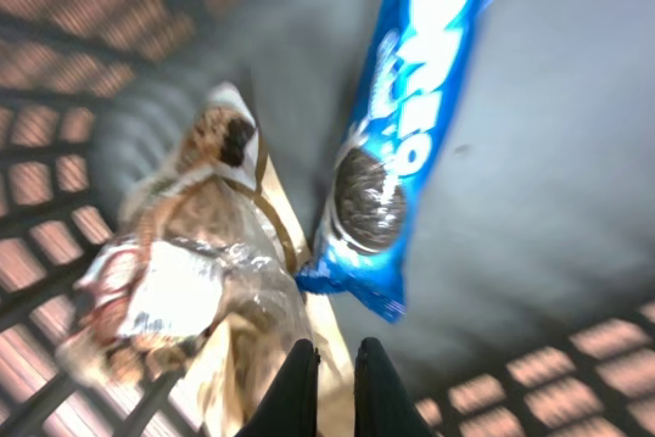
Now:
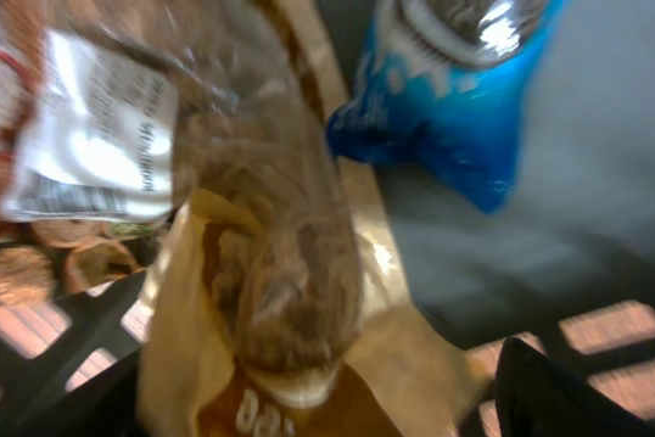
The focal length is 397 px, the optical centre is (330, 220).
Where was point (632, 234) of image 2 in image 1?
[484, 332]
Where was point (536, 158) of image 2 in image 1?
[421, 288]
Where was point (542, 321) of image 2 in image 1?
[438, 392]
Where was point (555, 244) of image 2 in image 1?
[441, 339]
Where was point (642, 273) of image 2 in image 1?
[493, 357]
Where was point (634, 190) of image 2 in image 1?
[480, 306]
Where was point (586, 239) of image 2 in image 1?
[459, 336]
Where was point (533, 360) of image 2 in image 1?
on the gripper
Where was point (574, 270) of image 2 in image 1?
[455, 356]
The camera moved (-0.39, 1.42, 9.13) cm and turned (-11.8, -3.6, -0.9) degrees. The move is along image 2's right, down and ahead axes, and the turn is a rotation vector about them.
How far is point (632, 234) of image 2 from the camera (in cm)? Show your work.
Match in image 1: (484, 332)
Lens distortion: small
Without the rotation = (484, 332) rotated by (11.8, 3.6, 0.9) degrees = (506, 252)
Disparity in x = 506 - 632 = -126 px
Pixels from centre = 506 - 330 = 176 px
Depth = (focal length × move right - pixels from centre × move ahead) / disparity = (397 × (-0.39) - 176 × 9.13) / (-126) = (-154.83 - 1606.88) / (-126) = -1761.71 / (-126) = 14.0 cm
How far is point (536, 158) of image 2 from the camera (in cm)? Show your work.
Match in image 1: (421, 288)
Lens distortion: small
Without the rotation = (421, 288) rotated by (11.8, 3.6, 0.9) degrees = (446, 208)
Disparity in x = 446 - 536 = -90 px
Pixels from centre = 446 - 330 = 116 px
Depth = (focal length × move right - pixels from centre × move ahead) / disparity = (397 × (-0.39) - 116 × 9.13) / (-90) = (-154.83 - 1059.08) / (-90) = -1213.91 / (-90) = 13.5 cm
